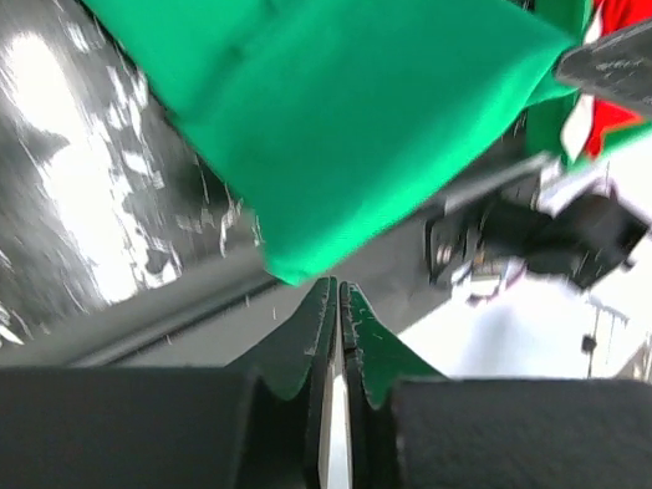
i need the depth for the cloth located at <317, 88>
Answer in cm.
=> 28.5
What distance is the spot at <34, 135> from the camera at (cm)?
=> 25.1
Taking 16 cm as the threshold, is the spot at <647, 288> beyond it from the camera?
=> yes
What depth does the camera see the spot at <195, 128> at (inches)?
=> 11.4
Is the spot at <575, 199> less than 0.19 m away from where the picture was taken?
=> no
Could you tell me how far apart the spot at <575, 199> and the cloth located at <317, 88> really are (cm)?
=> 30.4
